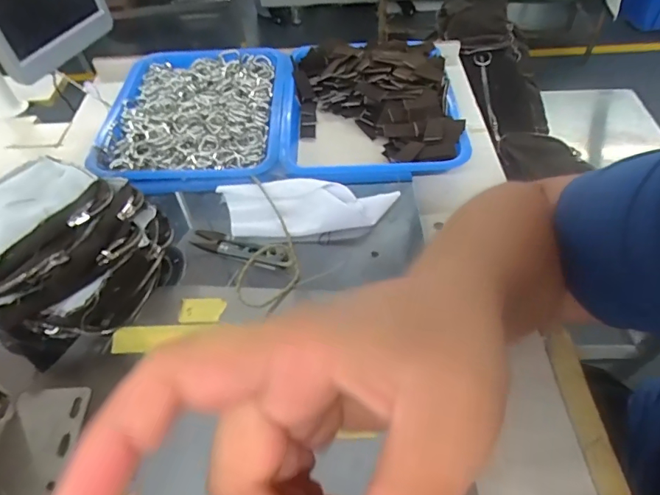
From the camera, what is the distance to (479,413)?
134mm

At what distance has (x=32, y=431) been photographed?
1.048ft

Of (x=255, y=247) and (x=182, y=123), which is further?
(x=182, y=123)

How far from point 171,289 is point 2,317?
12.8 centimetres

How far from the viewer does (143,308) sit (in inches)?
16.49

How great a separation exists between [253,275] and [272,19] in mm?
2367

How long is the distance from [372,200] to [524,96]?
47.8 centimetres

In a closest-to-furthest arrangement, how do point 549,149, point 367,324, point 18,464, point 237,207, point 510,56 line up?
point 367,324
point 18,464
point 237,207
point 549,149
point 510,56

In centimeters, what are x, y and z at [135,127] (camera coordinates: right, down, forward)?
(-24.3, -15.1, 58.2)

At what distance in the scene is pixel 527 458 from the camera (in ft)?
1.140

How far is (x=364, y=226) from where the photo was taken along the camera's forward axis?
1.539 ft

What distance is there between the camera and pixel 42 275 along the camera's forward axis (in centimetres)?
36.4

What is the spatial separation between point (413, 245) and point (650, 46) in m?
2.243

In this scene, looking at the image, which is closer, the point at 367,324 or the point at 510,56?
the point at 367,324

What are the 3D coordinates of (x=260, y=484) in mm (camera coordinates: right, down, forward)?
(-22, 74, 144)

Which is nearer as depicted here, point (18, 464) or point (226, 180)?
point (18, 464)

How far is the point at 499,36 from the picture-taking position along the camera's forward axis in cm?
74.1

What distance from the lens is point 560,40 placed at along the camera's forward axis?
88.35 inches

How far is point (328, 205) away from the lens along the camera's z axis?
0.476 metres

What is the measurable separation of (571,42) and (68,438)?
2.631 m

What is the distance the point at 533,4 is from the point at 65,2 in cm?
206.1

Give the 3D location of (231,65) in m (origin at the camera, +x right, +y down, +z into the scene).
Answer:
(-0.142, -0.263, 0.669)

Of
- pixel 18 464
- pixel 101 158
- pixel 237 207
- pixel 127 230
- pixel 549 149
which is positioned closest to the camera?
pixel 18 464
